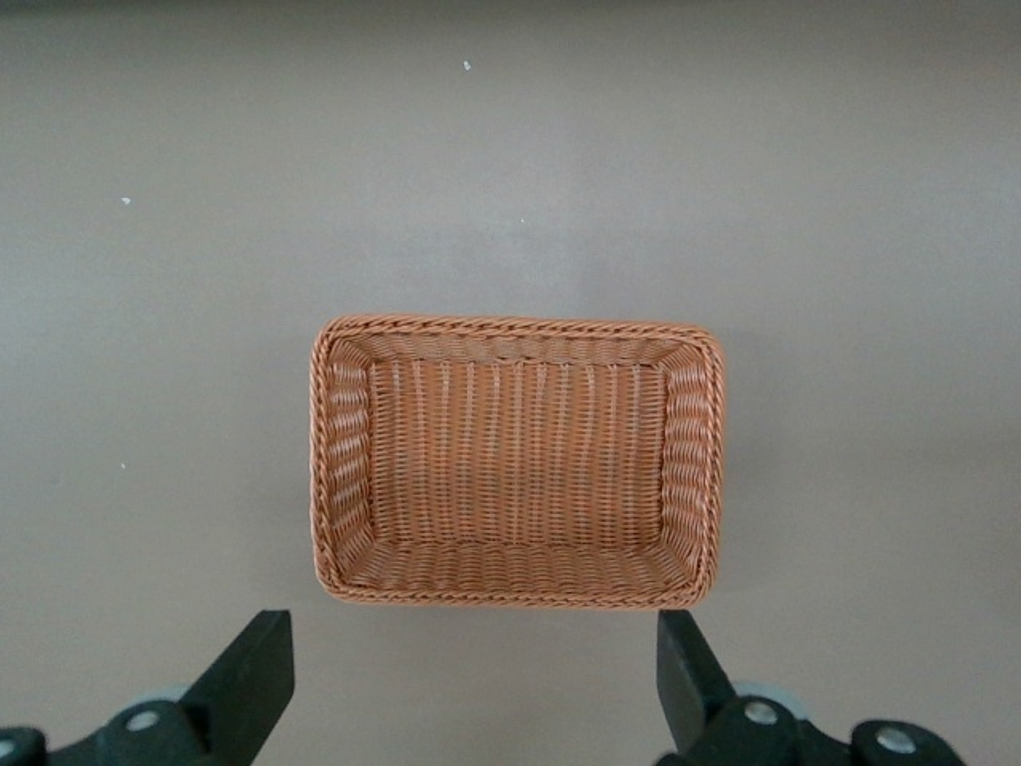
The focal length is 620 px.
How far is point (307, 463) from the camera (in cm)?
57.4
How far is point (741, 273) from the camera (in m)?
0.567
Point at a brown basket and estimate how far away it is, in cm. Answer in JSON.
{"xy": [504, 461], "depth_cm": 57.0}
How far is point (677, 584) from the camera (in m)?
0.525
